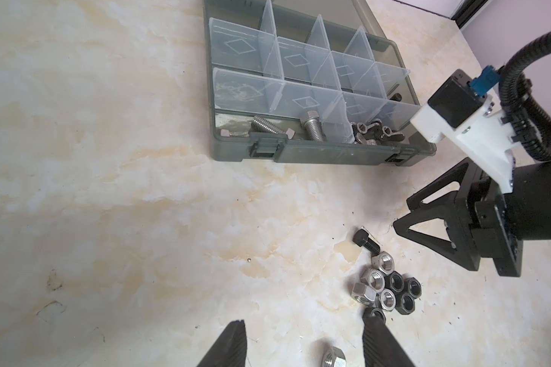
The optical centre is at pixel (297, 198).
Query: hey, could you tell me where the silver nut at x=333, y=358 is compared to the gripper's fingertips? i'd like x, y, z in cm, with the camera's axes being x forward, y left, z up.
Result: (13.1, -2.8, -8.9)
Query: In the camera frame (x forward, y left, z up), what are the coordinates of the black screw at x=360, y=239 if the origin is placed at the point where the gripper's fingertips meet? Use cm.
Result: (19.7, -6.8, -0.2)
